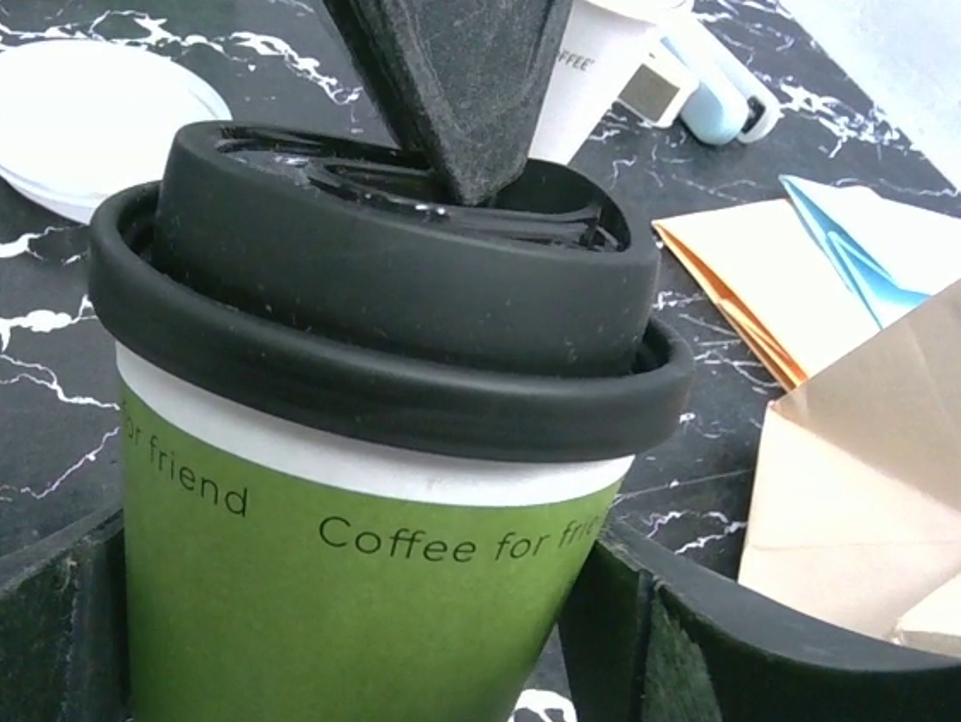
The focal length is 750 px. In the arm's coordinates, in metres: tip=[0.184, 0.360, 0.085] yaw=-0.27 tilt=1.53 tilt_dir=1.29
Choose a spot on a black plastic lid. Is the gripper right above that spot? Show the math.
Black plastic lid: at (316, 232)
Spot straight below the gripper: (282, 634)
Gap right in the image ≈ -0.025 m (measured in the arm's xy plane; from this camera angle, the point appears right of the landing spot)
Gap up in the image ≈ -0.017 m (measured in the arm's xy plane; from this camera angle, the point appears above the landing spot)
Image right, in the arm's axes = (cos(yaw), sin(yaw)) = (cos(-0.27), sin(-0.27)) = (0.964, -0.267)
Image up, in the arm's axes = (-sin(yaw), cos(yaw)) = (0.267, 0.964)
Move = gap right × image right + gap up × image up = -0.025 × (0.964, -0.267) + (-0.017) × (0.267, 0.964) = (-0.029, -0.010) m
Goal = tip + move = (0.184, 0.360) + (-0.029, -0.010) = (0.155, 0.350) m
Length of the move = √((-0.029)² + (-0.010)²) = 0.031 m
Lined up (within 0.02 m)? 0.031 ≥ 0.02, so no
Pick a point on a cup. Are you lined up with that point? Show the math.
Cup: at (370, 484)
Spot straight below the gripper: (282, 634)
Gap right in the image ≈ -0.013 m (measured in the arm's xy plane; from this camera angle, the point appears right of the landing spot)
Gap up in the image ≈ -0.034 m (measured in the arm's xy plane; from this camera angle, the point appears above the landing spot)
Image right, in the arm's axes = (cos(yaw), sin(yaw)) = (cos(-0.27), sin(-0.27)) = (0.964, -0.267)
Image up, in the arm's axes = (-sin(yaw), cos(yaw)) = (0.267, 0.964)
Move = gap right × image right + gap up × image up = -0.013 × (0.964, -0.267) + (-0.034) × (0.267, 0.964) = (-0.022, -0.029) m
Goal = tip + move = (0.184, 0.360) + (-0.022, -0.029) = (0.162, 0.331) m
Length of the move = √((-0.022)² + (-0.029)²) = 0.036 m
Lined up (within 0.02 m)? 0.036 ≥ 0.02, so no
